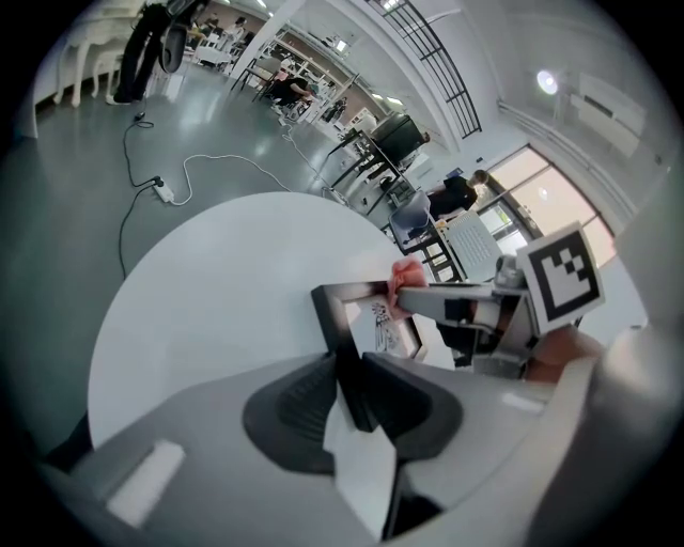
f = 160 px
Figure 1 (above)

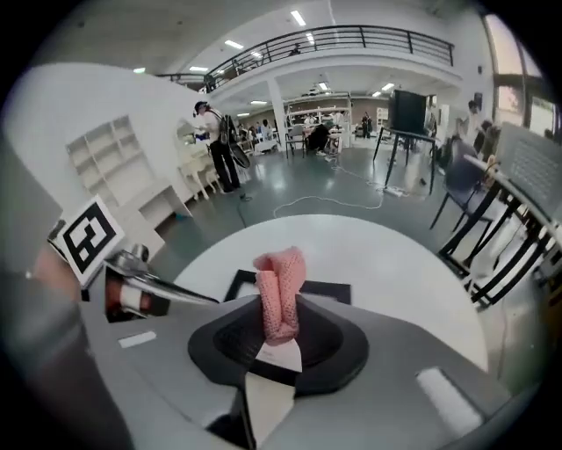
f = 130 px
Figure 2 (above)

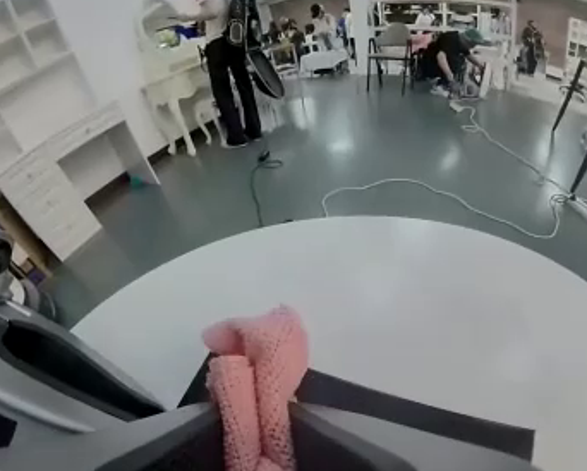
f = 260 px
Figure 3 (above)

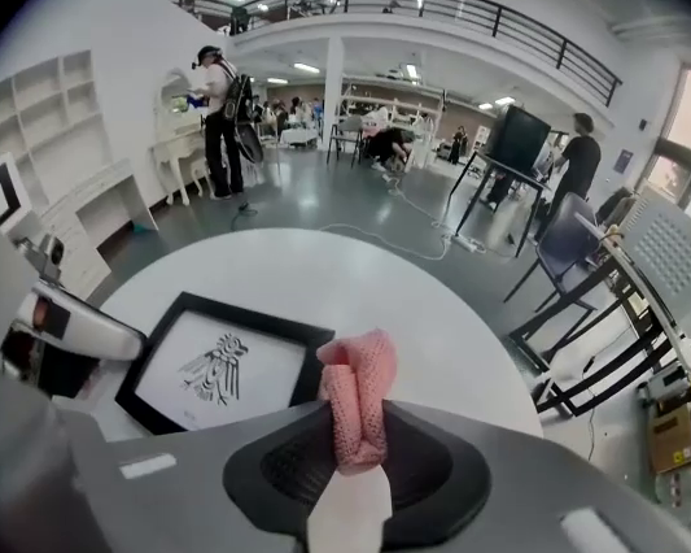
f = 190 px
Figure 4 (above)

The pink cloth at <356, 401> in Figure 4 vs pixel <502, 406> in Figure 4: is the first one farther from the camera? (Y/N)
N.
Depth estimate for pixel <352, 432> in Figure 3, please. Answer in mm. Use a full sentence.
The range from the camera to pixel <352, 432> in Figure 3 is 71 mm.
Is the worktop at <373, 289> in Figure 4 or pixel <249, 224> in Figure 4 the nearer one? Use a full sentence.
In the comparison between the worktop at <373, 289> in Figure 4 and pixel <249, 224> in Figure 4, the closer to the camera is the worktop at <373, 289> in Figure 4.
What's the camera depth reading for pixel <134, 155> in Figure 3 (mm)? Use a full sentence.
In camera coordinates, pixel <134, 155> in Figure 3 has a depth of 1947 mm.
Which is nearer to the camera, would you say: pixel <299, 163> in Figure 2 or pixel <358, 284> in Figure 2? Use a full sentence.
Of pixel <358, 284> in Figure 2 and pixel <299, 163> in Figure 2, the one nearer the lens is pixel <358, 284> in Figure 2.
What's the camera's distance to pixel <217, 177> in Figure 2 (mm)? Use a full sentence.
Looking through the camera, pixel <217, 177> in Figure 2 is about 2464 mm away.
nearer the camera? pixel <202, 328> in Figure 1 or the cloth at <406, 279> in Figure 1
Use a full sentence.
Comparing how far pixel <202, 328> in Figure 1 and the cloth at <406, 279> in Figure 1 are from the camera, the nearer is pixel <202, 328> in Figure 1.
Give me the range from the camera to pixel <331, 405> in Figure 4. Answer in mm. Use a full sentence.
The range from the camera to pixel <331, 405> in Figure 4 is 76 mm.
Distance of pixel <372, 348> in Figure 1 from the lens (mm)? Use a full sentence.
Pixel <372, 348> in Figure 1 sits 142 mm from the camera.
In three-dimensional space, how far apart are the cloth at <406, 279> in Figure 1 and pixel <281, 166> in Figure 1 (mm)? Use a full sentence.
The actual distance between the cloth at <406, 279> in Figure 1 and pixel <281, 166> in Figure 1 is close to 1715 mm.
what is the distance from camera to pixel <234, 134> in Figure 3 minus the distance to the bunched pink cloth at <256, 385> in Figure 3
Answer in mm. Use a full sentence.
The distance from the camera to pixel <234, 134> in Figure 3 exceeds that to the bunched pink cloth at <256, 385> in Figure 3 by 2166 mm.
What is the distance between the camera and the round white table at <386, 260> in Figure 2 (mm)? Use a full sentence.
The scene depth at the round white table at <386, 260> in Figure 2 is 161 mm.
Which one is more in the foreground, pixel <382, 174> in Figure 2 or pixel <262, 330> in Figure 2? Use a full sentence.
In the depth comparison of pixel <382, 174> in Figure 2 and pixel <262, 330> in Figure 2, the closer one is pixel <262, 330> in Figure 2.
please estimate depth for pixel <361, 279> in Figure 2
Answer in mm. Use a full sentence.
Relative to the camera, pixel <361, 279> in Figure 2 sits at a depth of 153 mm.
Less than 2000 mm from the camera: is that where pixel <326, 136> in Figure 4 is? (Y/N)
N.
